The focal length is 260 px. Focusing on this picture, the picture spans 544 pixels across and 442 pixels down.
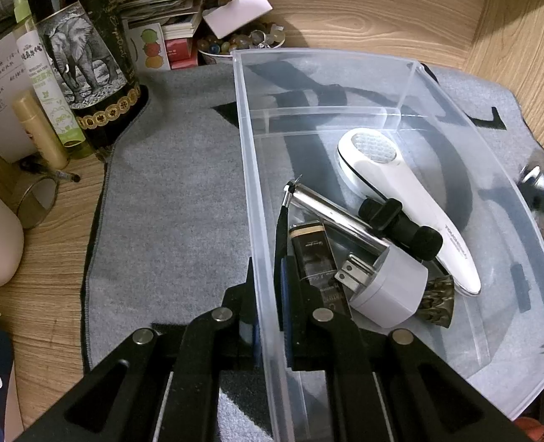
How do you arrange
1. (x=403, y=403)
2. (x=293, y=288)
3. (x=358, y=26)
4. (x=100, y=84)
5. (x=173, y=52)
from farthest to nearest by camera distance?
(x=358, y=26)
(x=173, y=52)
(x=100, y=84)
(x=293, y=288)
(x=403, y=403)

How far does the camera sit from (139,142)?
19.6 cm

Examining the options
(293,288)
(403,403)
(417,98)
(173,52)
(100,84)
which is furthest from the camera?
(173,52)

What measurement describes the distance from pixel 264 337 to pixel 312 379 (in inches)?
3.10

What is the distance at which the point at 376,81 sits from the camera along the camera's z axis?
7.29 inches

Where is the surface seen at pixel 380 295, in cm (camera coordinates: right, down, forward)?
(5.4, 3.8, 11.7)

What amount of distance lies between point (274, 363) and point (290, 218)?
0.111 metres

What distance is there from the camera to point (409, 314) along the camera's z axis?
11.3 cm

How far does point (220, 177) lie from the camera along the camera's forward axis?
7.60 inches

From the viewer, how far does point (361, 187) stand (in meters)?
0.167

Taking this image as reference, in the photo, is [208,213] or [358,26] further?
[358,26]

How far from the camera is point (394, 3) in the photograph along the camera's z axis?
260 millimetres

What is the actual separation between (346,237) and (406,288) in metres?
0.053

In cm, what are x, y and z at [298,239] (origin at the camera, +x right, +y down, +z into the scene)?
(1.6, 1.1, 15.3)

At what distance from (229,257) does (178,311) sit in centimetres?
4.7

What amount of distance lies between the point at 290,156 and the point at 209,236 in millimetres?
92

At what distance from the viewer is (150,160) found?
0.197 metres

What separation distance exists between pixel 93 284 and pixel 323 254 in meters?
0.158

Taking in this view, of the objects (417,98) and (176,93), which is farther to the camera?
(176,93)

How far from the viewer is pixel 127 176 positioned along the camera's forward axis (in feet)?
0.613

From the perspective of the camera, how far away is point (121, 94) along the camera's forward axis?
16.5cm

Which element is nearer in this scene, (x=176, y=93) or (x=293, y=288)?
(x=293, y=288)

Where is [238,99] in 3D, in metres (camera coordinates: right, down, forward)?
(-0.018, -0.065, 0.127)
